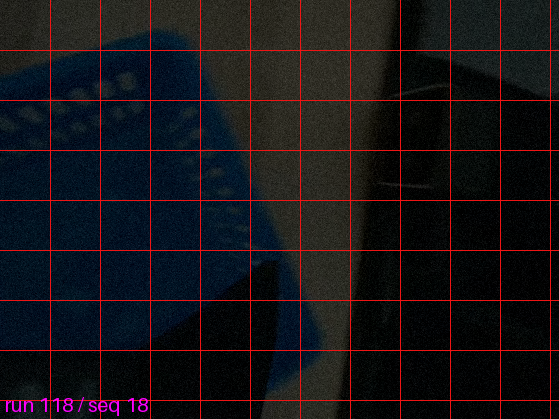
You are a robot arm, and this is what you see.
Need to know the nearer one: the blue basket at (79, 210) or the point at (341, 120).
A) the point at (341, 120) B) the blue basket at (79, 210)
B) the blue basket at (79, 210)
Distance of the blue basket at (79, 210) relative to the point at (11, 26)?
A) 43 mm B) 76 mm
B) 76 mm
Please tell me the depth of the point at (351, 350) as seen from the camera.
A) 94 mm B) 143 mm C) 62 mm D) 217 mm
D) 217 mm
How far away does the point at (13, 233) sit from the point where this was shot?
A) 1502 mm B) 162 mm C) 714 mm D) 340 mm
B) 162 mm
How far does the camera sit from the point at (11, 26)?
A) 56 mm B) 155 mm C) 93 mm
B) 155 mm
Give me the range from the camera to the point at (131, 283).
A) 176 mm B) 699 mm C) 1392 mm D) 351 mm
A) 176 mm
